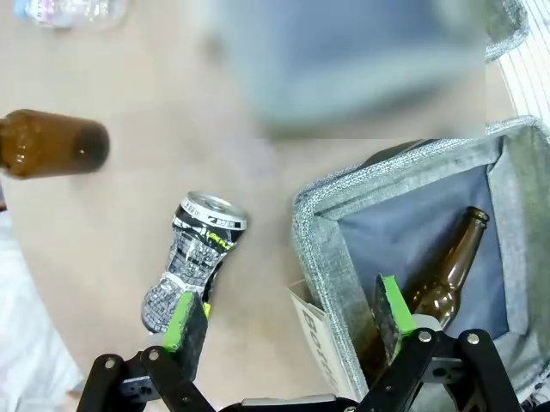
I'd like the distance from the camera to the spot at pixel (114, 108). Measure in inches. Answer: 8.8 in.
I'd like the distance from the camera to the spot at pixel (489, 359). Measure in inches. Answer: 2.8 in.
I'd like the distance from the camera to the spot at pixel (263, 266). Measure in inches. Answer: 10.1 in.
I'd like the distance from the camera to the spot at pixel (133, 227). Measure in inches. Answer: 9.9 in.
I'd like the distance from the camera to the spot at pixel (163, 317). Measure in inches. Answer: 8.5 in.
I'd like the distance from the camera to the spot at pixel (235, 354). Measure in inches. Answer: 11.2 in.
